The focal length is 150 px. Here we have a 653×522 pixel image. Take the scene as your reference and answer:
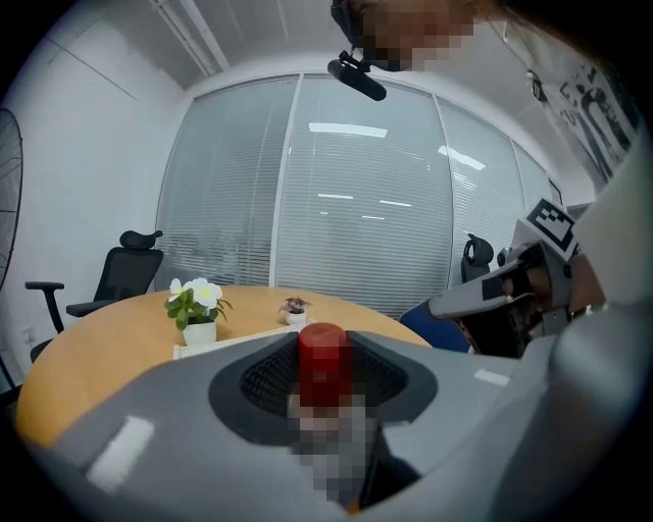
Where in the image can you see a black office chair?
(120, 279)

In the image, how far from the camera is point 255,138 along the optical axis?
0.777 metres

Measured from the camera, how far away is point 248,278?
2.899 feet

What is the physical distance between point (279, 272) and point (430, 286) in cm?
93.2

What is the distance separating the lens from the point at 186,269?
88.5 centimetres

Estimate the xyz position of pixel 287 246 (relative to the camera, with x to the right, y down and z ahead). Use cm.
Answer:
(-20.2, -8.6, 85.4)

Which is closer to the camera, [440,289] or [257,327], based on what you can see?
[257,327]

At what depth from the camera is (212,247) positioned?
2.838 ft

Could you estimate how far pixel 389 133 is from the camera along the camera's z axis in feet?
2.458

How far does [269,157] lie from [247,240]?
0.519 metres

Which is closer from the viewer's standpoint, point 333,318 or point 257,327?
point 257,327

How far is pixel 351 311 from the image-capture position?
0.548 m

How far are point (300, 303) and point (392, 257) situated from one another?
24.88 inches

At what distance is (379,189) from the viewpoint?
2.624 feet

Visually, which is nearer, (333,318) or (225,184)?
(333,318)

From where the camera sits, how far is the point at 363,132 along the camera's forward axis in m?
0.758

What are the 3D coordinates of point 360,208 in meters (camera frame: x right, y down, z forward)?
(0.210, -0.295, 0.817)

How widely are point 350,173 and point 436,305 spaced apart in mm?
850
